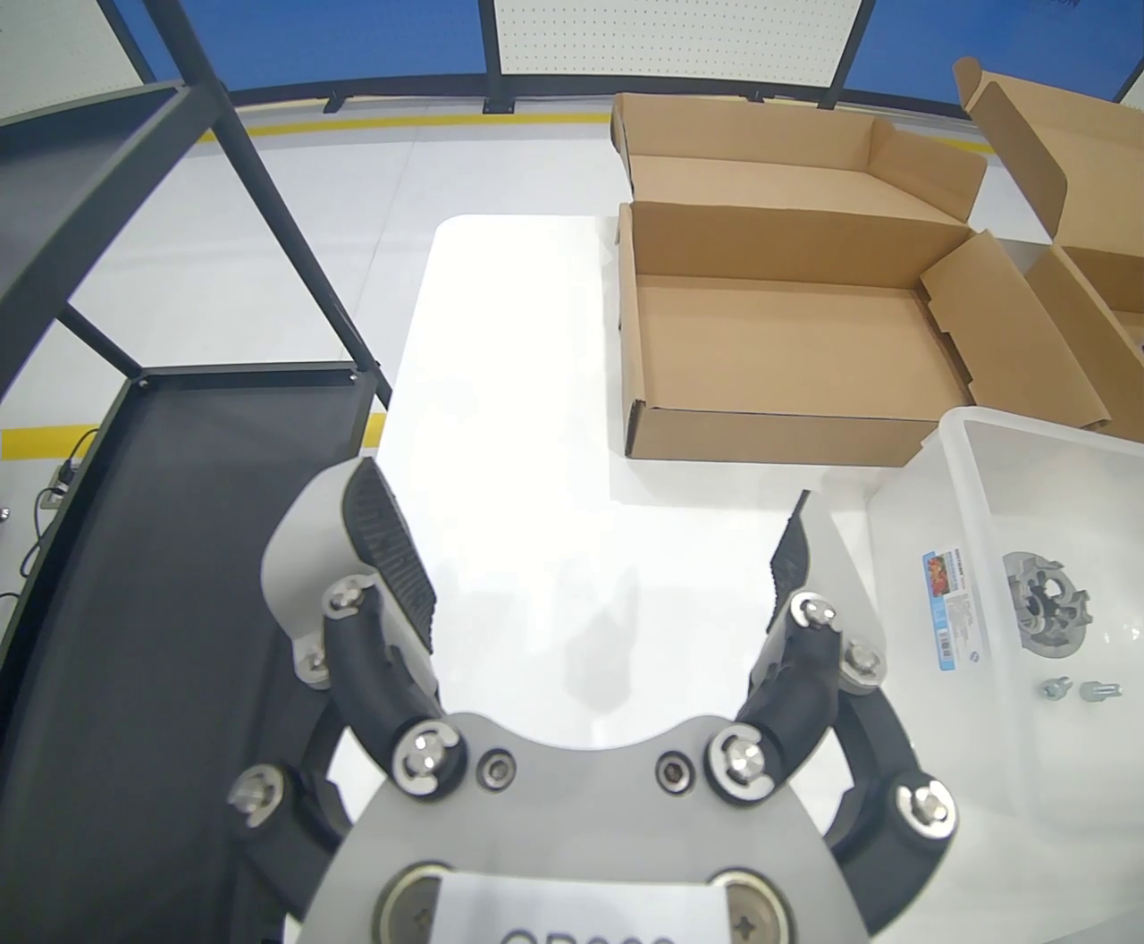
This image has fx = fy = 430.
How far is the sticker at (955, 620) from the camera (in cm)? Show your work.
Real size ≈ 5.8 cm
Edges: (944, 551), (963, 667)
Size in pixels = √((963 - 944)² + (667 - 551)²) = 118 px
Distance from the camera = focal length × real size / size in pixels = 430 × 5.8 / 118 = 21.1 cm
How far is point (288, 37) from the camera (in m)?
1.562
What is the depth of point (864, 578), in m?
0.276
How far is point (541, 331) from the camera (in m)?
0.368
